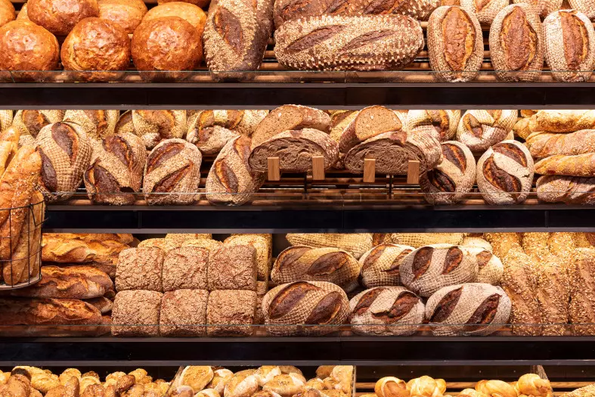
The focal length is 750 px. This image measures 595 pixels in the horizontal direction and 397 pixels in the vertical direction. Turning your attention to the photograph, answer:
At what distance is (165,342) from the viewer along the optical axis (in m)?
2.71

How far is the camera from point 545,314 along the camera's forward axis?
2699 mm

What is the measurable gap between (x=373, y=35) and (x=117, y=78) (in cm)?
96

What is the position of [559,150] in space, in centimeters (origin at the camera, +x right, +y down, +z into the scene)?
(103, -19, 289)

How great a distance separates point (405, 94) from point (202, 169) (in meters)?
0.96

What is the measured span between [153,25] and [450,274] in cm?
147

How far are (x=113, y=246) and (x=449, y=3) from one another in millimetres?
1709

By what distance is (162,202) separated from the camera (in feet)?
9.21

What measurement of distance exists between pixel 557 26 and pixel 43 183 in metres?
2.05

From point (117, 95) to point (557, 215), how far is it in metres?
1.68

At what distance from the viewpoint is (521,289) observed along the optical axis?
2742 mm

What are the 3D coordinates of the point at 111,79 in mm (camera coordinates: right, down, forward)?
(-691, -445, 2834)

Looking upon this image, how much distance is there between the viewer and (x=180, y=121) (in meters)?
3.18

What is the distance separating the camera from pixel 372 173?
8.82 ft

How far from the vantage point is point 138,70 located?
287 centimetres

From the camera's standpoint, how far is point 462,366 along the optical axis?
9.72 feet

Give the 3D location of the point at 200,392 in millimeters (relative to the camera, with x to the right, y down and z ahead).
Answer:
(-344, 693, 2722)

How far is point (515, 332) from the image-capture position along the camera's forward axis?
2646mm

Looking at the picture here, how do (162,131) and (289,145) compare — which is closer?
(289,145)

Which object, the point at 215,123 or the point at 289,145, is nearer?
the point at 289,145
